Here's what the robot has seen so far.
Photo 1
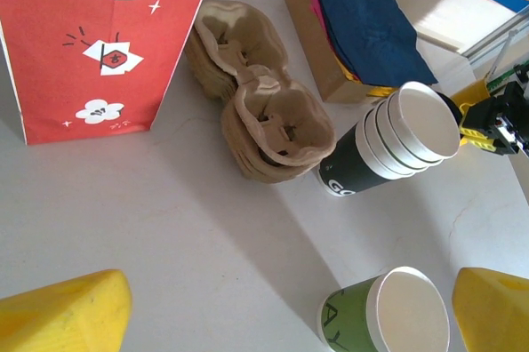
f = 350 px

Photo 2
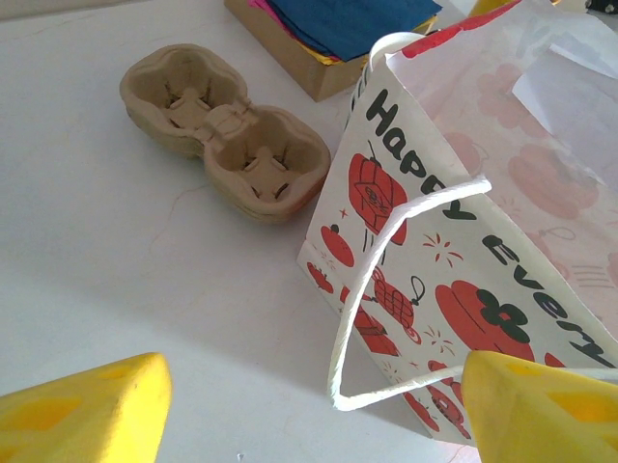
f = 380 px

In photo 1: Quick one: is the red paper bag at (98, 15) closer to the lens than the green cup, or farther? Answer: closer
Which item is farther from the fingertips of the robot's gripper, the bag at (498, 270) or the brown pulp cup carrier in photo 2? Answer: the brown pulp cup carrier
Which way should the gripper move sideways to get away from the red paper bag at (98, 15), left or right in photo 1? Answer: right
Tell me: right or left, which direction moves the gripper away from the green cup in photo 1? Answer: left
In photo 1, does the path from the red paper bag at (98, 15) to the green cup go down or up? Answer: down
